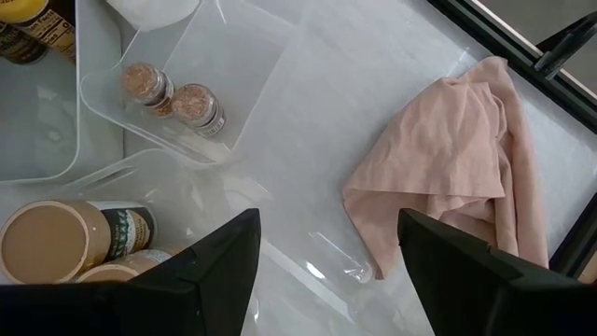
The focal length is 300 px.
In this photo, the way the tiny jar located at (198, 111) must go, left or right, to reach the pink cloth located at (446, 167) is right.
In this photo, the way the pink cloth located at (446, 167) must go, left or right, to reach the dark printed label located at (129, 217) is left.
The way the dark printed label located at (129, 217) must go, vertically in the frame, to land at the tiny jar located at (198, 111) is up.
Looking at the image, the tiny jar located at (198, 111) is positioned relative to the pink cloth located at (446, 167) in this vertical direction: up.
